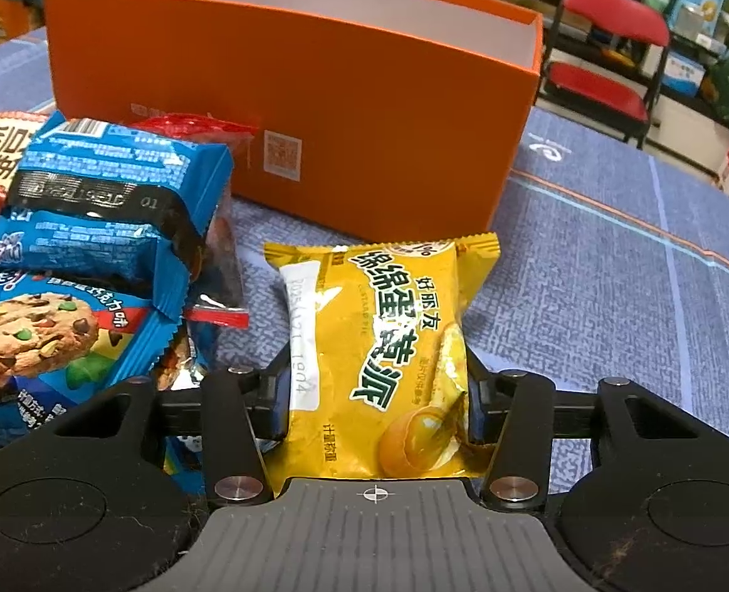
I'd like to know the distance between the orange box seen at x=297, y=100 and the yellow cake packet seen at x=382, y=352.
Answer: 12.2 centimetres
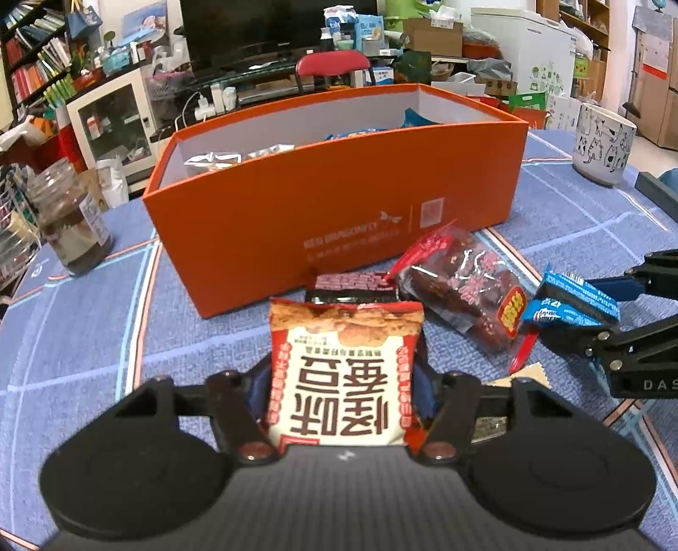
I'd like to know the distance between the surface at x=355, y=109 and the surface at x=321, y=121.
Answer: 4.1 centimetres
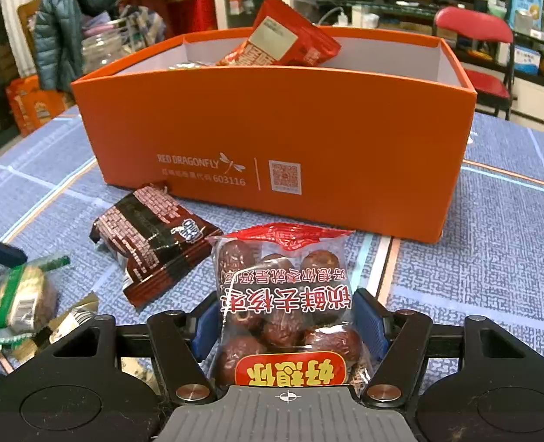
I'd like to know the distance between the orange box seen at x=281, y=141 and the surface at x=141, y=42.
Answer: 148.3 centimetres
